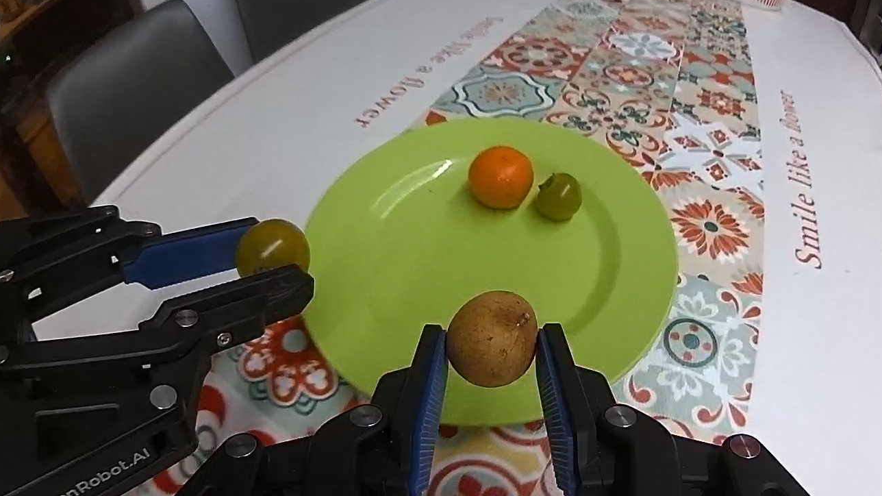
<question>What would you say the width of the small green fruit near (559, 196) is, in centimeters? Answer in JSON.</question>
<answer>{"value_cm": 3.0}</answer>
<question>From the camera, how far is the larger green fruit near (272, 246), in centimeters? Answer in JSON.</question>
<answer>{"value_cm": 13.1}</answer>
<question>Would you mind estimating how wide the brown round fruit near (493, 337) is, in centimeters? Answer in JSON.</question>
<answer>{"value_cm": 2.5}</answer>
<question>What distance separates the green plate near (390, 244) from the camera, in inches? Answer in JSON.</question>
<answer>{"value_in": 10.0}</answer>
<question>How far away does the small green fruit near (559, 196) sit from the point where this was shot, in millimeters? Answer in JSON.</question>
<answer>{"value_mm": 248}</answer>
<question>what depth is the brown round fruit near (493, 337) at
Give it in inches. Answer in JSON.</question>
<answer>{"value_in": 4.3}</answer>
